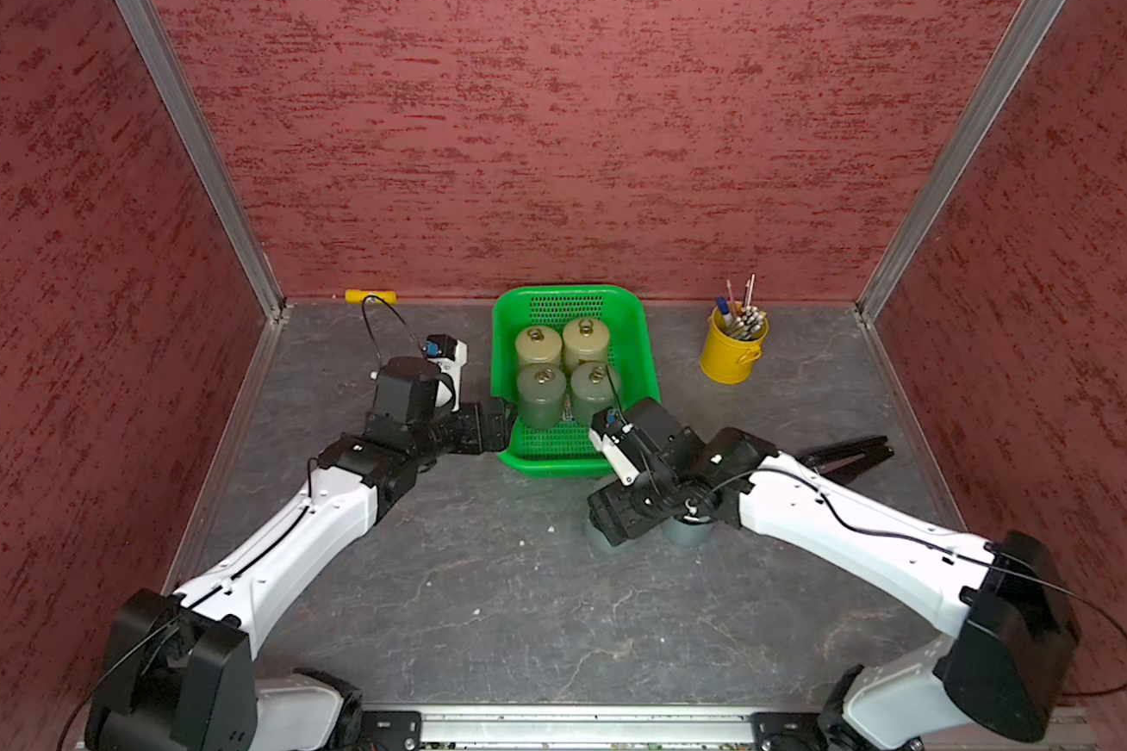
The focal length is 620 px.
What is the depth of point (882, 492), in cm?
99.8
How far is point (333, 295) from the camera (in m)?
1.26
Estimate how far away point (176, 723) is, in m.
0.41
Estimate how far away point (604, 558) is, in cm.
91.0
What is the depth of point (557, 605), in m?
0.87
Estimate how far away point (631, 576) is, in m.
0.89
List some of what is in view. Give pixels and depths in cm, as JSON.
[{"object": "black stapler", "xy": [862, 453], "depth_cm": 99.8}, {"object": "pens in cup", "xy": [744, 321], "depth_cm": 97.6}, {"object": "yellow pen cup", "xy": [725, 357], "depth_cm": 106.1}]
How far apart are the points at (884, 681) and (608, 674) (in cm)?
33.9
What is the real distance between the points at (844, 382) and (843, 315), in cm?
17.4
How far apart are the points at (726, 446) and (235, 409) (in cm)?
91.9
